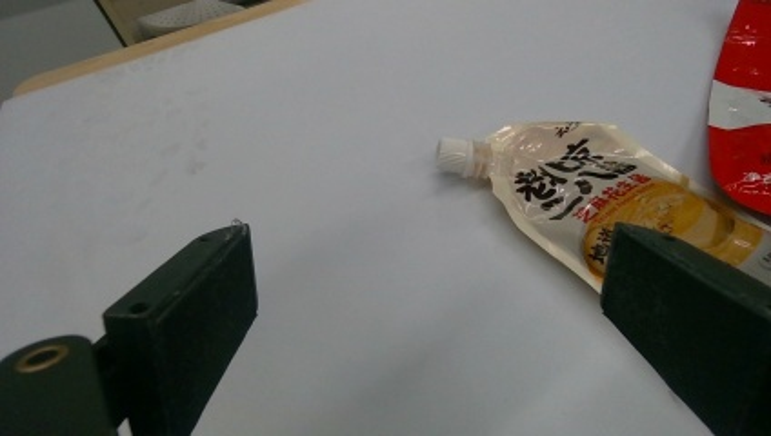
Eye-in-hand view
I'm about to grab the white cap at pixel (453, 149). How wide is it (mm)? A rough figure will do. Just the number.
18

What's the distance from my viewpoint to the white cap at pixel (453, 149) (mm)? A rough figure will do. Just the number.
201

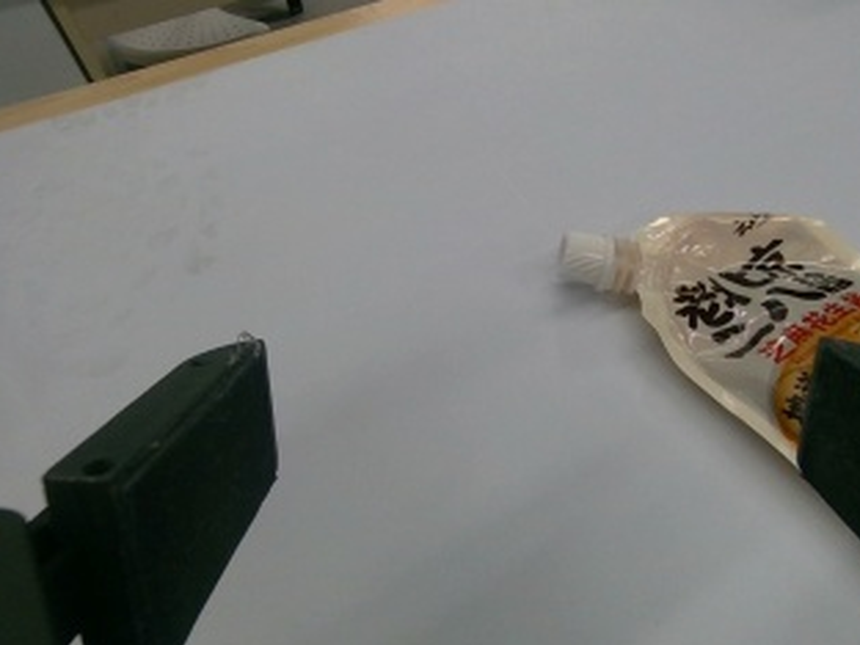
What's the distance from my viewpoint to the white cap (mm)? A rough figure will do. Just the number.
208

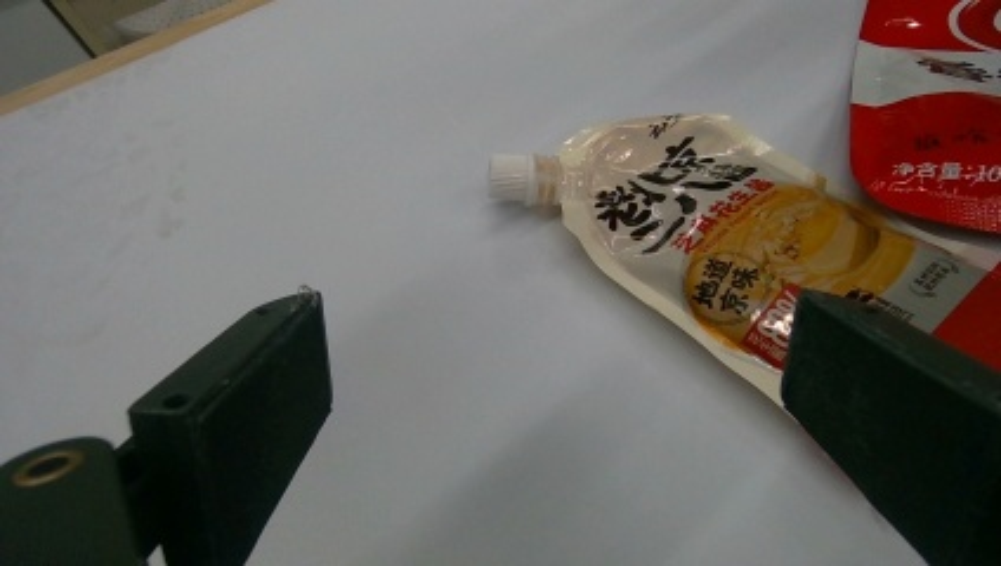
What's the distance from my viewpoint to the white cap (mm)? A rough figure will do. Just the number.
191

